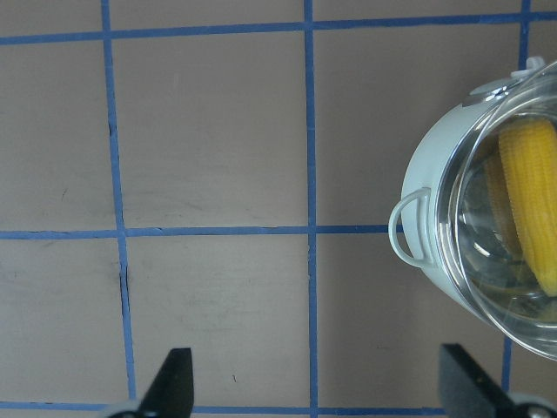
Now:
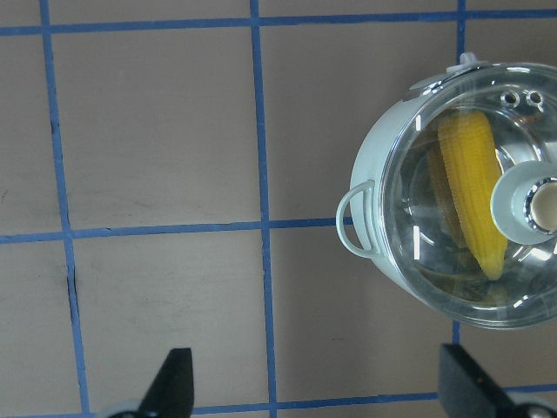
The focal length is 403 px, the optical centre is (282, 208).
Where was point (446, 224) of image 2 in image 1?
[502, 235]
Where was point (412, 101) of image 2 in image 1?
[474, 107]
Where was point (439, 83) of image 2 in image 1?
[504, 88]
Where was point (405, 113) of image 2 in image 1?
[466, 119]
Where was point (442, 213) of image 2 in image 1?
[498, 224]
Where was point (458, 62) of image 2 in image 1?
[523, 66]
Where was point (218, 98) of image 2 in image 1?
[270, 102]
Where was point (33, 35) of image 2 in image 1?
[95, 40]
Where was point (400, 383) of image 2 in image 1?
hidden
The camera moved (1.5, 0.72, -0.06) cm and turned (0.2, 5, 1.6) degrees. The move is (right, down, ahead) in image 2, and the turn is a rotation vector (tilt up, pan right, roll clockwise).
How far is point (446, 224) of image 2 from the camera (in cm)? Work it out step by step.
In image 1: (502, 235)
Lens distortion: small
With the camera's turn undone = (502, 235) rotated by (-0.2, -5, -1.6) degrees = (459, 230)
Disparity in x = 459 - 446 = 13 px
Pixels from centre = 459 - 282 = 177 px
Depth = (focal length × move right - pixels from centre × move ahead) / disparity = (403 × 1.5 - 177 × (-0.06)) / 13 = (604.5 - (-10.62)) / 13 = 615.12 / 13 = 47.3 cm
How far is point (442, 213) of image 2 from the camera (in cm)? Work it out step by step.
In image 1: (498, 224)
Lens distortion: small
With the camera's turn undone = (498, 224) rotated by (-0.2, -5, -1.6) degrees = (455, 219)
Disparity in x = 455 - 442 = 13 px
Pixels from centre = 455 - 282 = 173 px
Depth = (focal length × move right - pixels from centre × move ahead) / disparity = (403 × 1.5 - 173 × (-0.06)) / 13 = (604.5 - (-10.38)) / 13 = 614.88 / 13 = 47.3 cm
